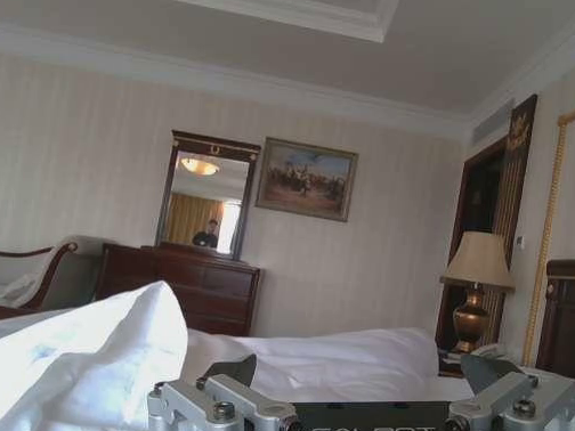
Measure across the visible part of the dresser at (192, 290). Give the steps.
Physical size ≈ 114.4 cm
Edge pixels: (102, 271), (254, 304)
Size in pixels = √((254 - 102)² + (304 - 271)²) = 156 px
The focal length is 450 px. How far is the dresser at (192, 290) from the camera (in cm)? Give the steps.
Depth = focal length · physical size / size in pixels = 450 · 114.4 / 156 = 330.0 cm
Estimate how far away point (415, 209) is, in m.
3.987
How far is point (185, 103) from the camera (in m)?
3.843
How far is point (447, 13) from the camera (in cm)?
257.3
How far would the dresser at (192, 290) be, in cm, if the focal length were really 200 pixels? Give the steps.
Depth = focal length · physical size / size in pixels = 200 · 114.4 / 156 = 146.7 cm
